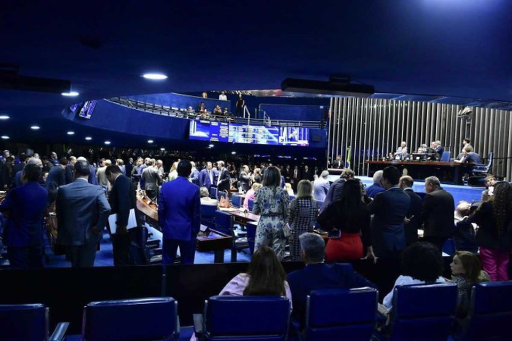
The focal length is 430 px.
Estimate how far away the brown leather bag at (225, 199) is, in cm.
771.7
